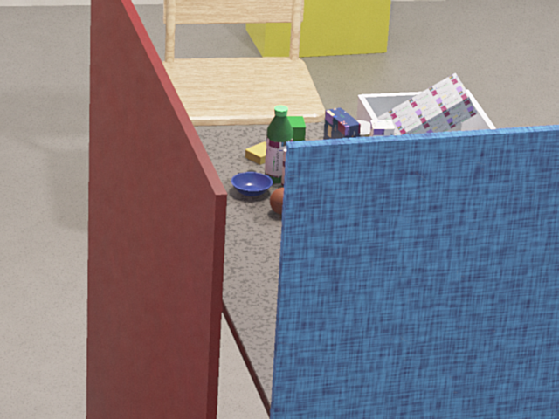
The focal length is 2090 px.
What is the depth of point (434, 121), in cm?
452.3
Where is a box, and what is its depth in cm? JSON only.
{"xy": [432, 109], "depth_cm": 452.0}
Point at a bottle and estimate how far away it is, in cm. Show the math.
Position in the image: (277, 143)
Endpoints: (276, 183), (281, 106)
Size in the image = sqrt((281 - 276)**2 + (183 - 106)**2) = 77 px
Physical size ~ 17.4 cm
Depth = focal length * physical size / size in the image = 2090 * 17.4 / 77 = 472.3 cm
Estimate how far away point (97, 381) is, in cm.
488.0
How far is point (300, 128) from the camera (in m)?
4.698
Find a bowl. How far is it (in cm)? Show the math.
Position in the image: (251, 183)
Endpoints: (232, 184), (272, 184)
Size in the image = 272 - 232 = 40 px
Physical size ~ 8.5 cm
Depth = focal length * physical size / size in the image = 2090 * 8.5 / 40 = 444.1 cm
